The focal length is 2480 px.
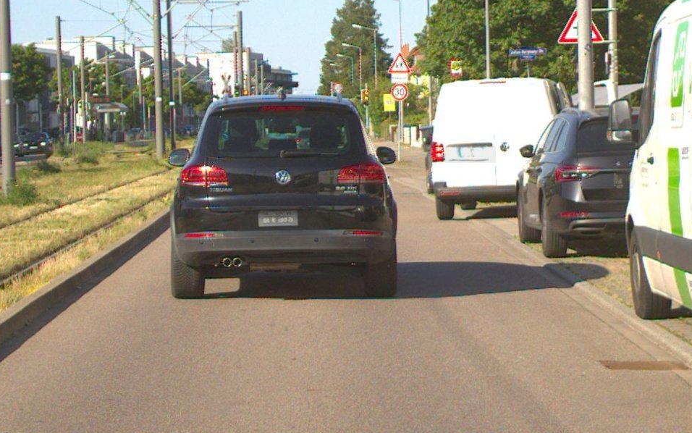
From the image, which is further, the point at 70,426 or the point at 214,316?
the point at 214,316

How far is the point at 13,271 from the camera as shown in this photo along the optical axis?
2427 centimetres

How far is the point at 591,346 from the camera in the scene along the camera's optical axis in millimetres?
16137

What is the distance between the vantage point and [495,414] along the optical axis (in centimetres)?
1273

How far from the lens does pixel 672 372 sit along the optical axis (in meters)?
14.7

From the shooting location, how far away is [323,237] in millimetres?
19065

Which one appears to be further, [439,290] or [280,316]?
[439,290]

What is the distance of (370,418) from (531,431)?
89cm

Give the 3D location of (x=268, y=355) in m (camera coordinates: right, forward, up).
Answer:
(-0.49, 15.59, -0.87)

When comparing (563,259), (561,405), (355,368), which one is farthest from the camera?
(563,259)

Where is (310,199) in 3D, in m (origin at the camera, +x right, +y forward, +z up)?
(-0.28, 19.01, 0.13)

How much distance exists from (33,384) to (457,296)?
689 centimetres

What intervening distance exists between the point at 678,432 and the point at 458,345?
4456 millimetres

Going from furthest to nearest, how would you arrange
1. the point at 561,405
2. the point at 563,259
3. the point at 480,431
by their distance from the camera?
the point at 563,259
the point at 561,405
the point at 480,431

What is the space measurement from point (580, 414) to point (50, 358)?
4.09 meters

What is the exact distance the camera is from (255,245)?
62.5ft

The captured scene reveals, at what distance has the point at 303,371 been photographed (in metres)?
14.6

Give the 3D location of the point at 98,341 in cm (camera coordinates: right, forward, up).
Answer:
(-165, 1657, -83)

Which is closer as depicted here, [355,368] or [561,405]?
[561,405]

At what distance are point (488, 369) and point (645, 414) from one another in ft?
7.28

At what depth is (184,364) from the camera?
15.1 m

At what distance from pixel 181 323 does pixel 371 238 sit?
1750mm

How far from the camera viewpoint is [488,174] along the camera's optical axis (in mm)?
34294
